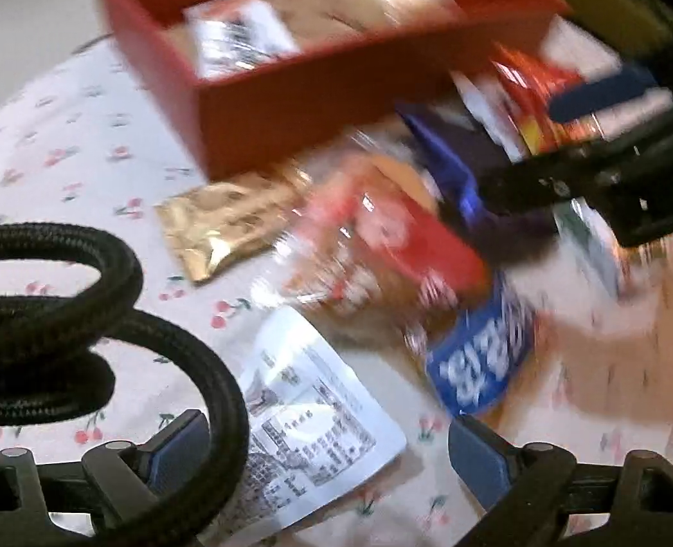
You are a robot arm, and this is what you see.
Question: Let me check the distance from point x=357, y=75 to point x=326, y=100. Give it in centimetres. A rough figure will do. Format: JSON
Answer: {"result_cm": 2}

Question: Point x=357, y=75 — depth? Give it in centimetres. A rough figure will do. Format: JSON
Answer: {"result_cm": 22}

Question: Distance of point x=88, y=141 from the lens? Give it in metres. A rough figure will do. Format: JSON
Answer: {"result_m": 0.26}

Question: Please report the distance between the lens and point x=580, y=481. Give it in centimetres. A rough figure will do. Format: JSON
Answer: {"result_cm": 8}

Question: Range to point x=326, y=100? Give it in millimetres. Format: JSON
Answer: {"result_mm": 225}

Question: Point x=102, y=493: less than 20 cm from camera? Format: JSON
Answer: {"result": true}

